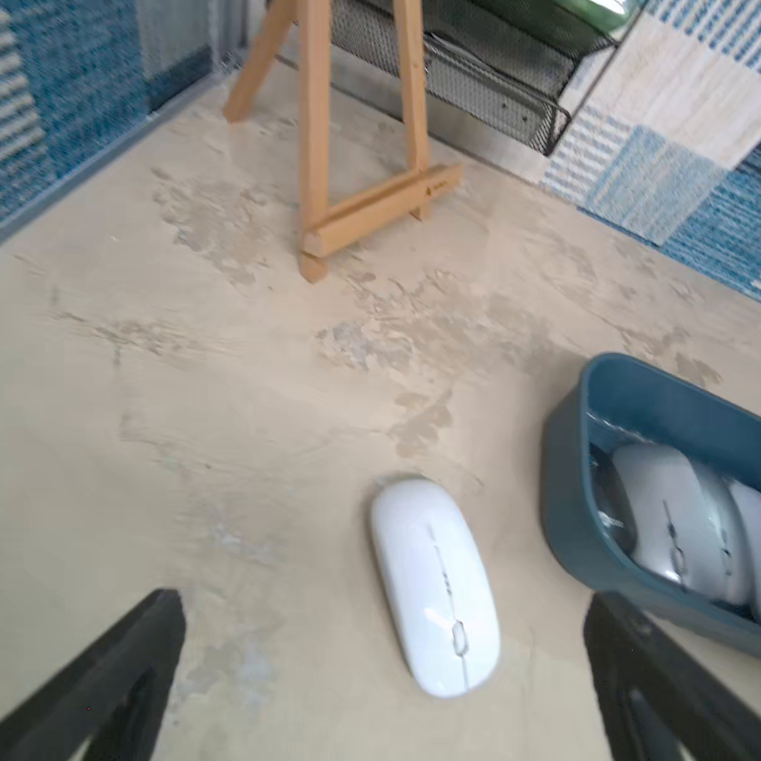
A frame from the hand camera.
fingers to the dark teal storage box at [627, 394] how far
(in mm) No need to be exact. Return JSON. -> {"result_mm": 314}
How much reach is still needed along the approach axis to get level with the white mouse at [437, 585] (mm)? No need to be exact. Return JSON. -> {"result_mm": 96}
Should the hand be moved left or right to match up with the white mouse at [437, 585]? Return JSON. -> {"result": "right"}
